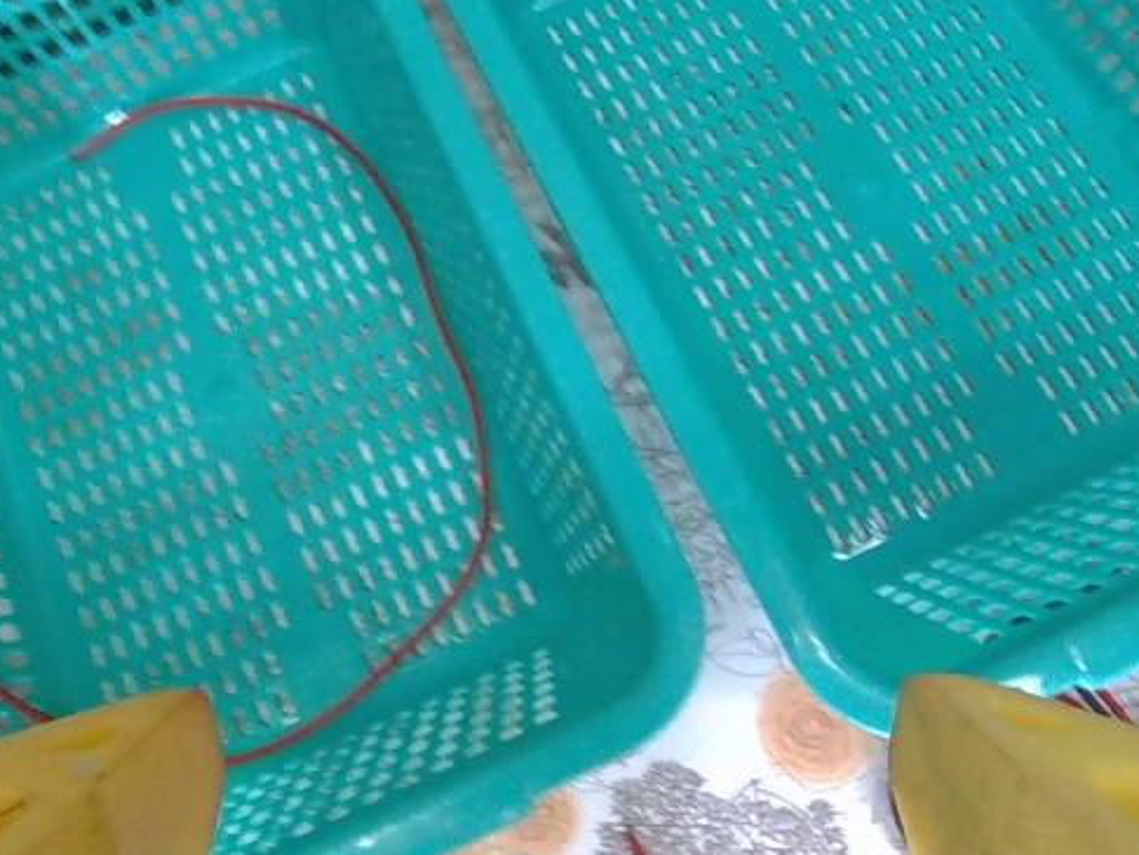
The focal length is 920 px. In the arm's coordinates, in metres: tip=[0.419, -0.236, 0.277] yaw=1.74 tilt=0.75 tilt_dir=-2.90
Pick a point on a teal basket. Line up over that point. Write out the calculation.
Teal basket: pixel (123, 409)
Spot straight below the gripper: (593, 693)
Gap right in the picture ≈ -0.193 m
Gap up in the picture ≈ 0.110 m
Picture right, in the arm's axes = (cos(yaw), sin(yaw)) = (cos(1.74), sin(1.74)) = (-0.168, 0.986)
Picture up, in the arm's axes = (-sin(yaw), cos(yaw)) = (-0.986, -0.168)
Move = gap right × picture right + gap up × picture up = -0.193 × (-0.168, 0.986) + 0.110 × (-0.986, -0.168) = (-0.076, -0.209) m
Target = tip + move = (0.419, -0.236) + (-0.076, -0.209) = (0.343, -0.445) m
Length of the move = √((-0.076)² + (-0.209)²) = 0.222 m
Lined up before the move (within 0.02 m)? 0.222 ≥ 0.02, so no
